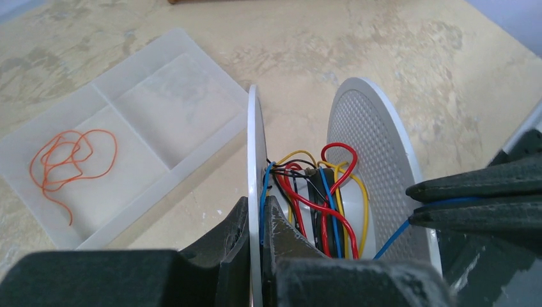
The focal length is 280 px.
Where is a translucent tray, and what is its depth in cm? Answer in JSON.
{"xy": [166, 100], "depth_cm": 42.5}
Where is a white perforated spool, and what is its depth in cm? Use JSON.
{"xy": [365, 125], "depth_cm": 15.9}
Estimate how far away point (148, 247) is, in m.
0.361
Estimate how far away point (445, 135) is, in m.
0.450
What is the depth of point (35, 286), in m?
0.030
